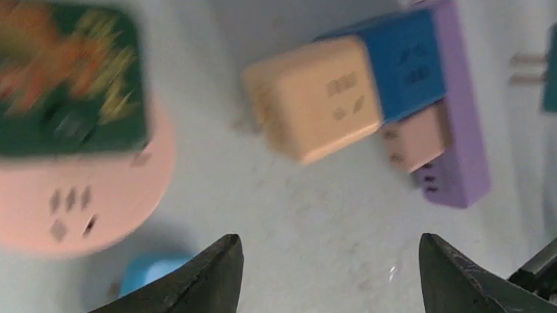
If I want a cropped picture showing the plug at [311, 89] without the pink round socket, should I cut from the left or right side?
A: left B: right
A
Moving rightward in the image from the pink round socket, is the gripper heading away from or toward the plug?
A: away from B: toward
B
